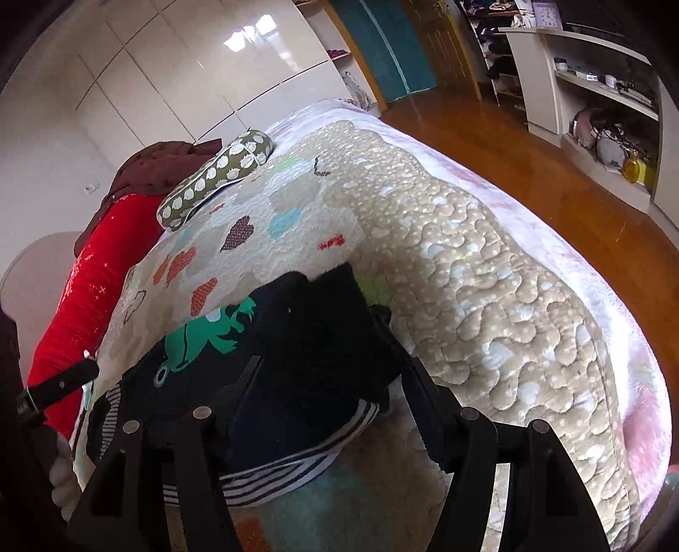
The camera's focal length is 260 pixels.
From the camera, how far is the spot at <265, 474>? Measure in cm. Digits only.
12.1
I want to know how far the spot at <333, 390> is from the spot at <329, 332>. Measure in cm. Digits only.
2.5
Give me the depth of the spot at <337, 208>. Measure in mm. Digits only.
262
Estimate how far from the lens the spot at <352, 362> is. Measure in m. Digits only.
0.104
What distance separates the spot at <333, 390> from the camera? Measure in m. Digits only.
0.105
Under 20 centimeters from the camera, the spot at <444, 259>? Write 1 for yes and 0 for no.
1
